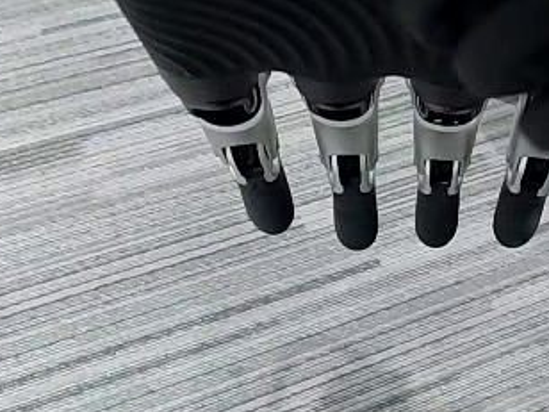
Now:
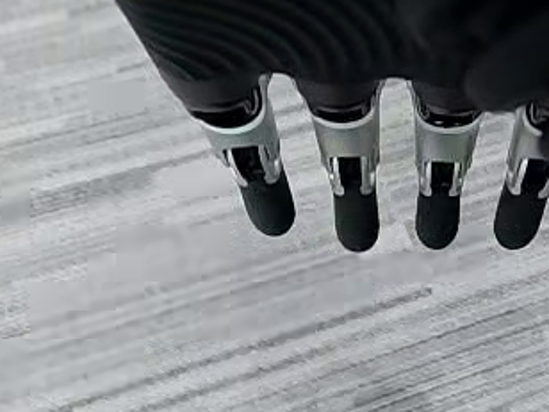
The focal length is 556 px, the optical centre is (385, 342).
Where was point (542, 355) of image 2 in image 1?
[491, 325]
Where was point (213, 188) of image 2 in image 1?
[148, 157]
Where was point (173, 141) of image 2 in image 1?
[105, 107]
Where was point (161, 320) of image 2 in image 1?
[96, 295]
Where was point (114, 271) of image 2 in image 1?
[44, 245]
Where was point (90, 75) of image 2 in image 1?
[12, 37]
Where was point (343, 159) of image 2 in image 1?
on the gripper
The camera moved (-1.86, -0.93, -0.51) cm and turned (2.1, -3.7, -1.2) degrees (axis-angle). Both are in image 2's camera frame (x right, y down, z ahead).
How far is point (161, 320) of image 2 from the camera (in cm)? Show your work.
Match in image 1: (96, 295)
Lens distortion: small
With the camera's turn undone = (96, 295) rotated by (-2.1, 3.7, 1.2) degrees = (142, 311)
Shift in x = 142 - 161 = -19 px
Pixels from centre = 142 - 385 = -243 px
Depth = (focal length * move right - pixels from centre * move ahead) / shift = (556 * (-1.86) - (-243) * (-0.51)) / (-19) = (-1034.16 - 123.93) / (-19) = -1158.09 / (-19) = 61.0 cm
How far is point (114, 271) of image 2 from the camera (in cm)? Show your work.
Match in image 1: (44, 245)
Lens distortion: small
With the camera's turn undone = (44, 245) rotated by (-2.1, 3.7, 1.2) degrees = (95, 263)
Shift in x = 95 - 114 = -19 px
Pixels from centre = 95 - 385 = -290 px
Depth = (focal length * move right - pixels from centre * move ahead) / shift = (556 * (-1.86) - (-290) * (-0.51)) / (-19) = (-1034.16 - 147.9) / (-19) = -1182.06 / (-19) = 62.2 cm
